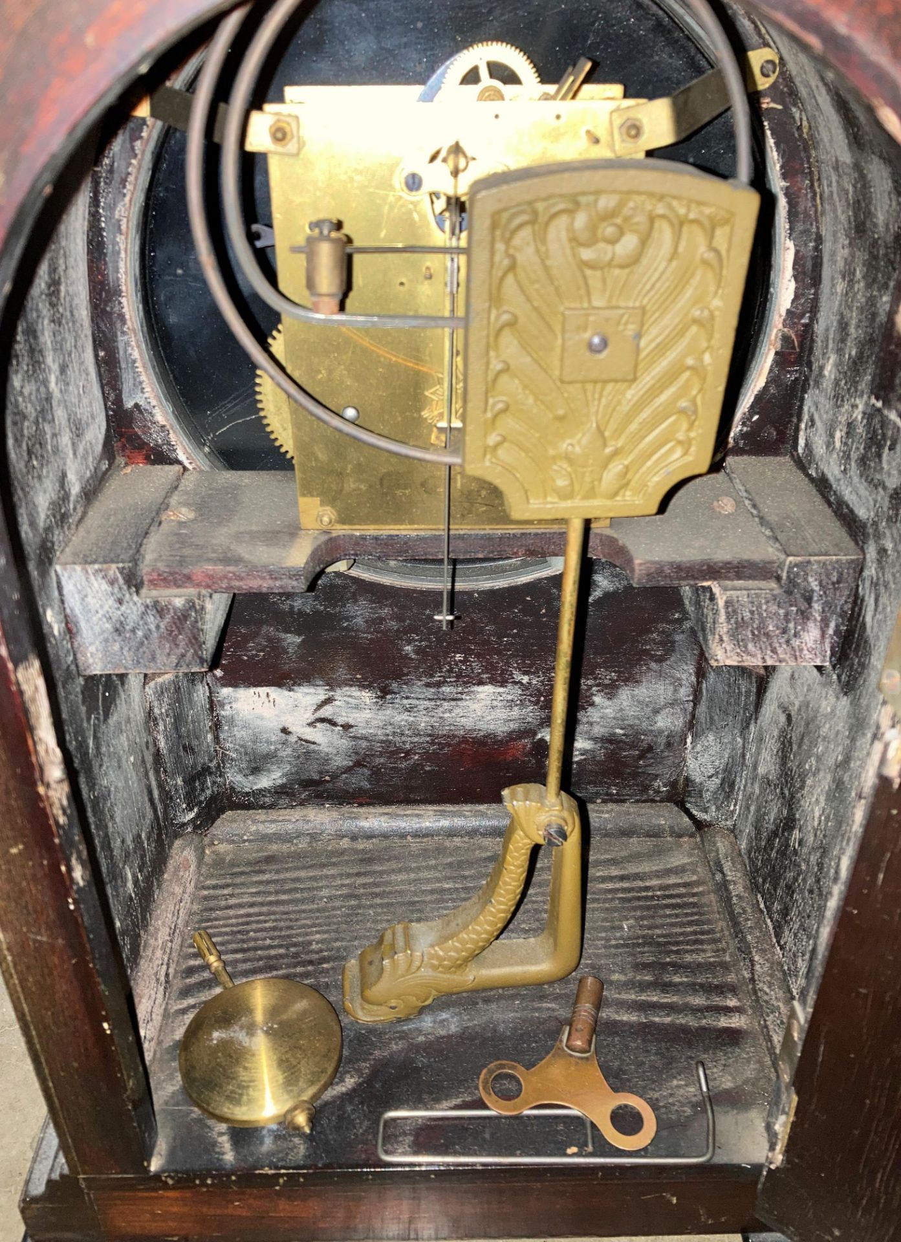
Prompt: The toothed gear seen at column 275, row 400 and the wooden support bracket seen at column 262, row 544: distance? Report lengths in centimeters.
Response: Approx. 5.3 cm

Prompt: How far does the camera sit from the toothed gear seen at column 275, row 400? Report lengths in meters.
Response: Approx. 0.500 m

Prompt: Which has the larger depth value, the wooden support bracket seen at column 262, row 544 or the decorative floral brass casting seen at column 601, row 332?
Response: The wooden support bracket

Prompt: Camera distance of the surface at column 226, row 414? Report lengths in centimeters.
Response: Approx. 51.5 cm

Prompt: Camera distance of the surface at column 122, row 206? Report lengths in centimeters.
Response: Approx. 47.3 cm

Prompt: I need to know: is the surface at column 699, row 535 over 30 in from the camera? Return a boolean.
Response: False

